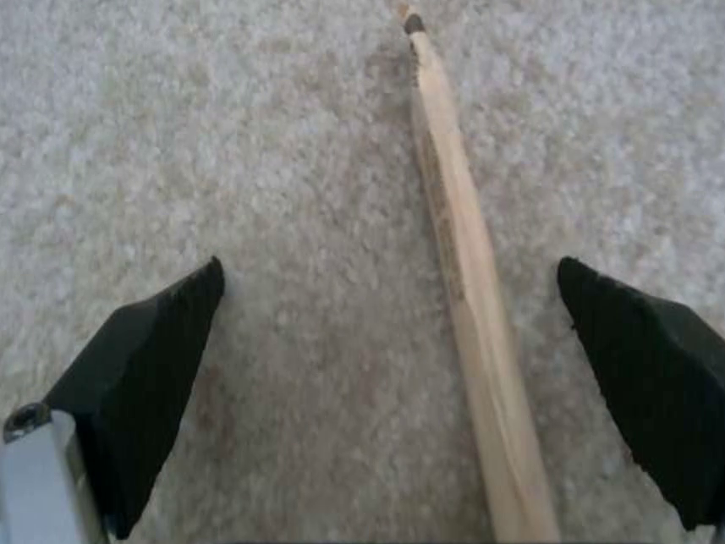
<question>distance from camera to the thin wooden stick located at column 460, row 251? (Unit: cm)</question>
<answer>10.4 cm</answer>
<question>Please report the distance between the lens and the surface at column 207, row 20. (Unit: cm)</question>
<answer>14.4 cm</answer>
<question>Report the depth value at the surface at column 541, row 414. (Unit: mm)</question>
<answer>98 mm</answer>
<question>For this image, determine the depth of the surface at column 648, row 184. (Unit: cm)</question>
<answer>11.8 cm</answer>
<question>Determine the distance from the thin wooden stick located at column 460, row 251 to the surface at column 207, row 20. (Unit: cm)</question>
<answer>10.9 cm</answer>
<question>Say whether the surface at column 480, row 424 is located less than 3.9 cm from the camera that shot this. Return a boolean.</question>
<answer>False</answer>
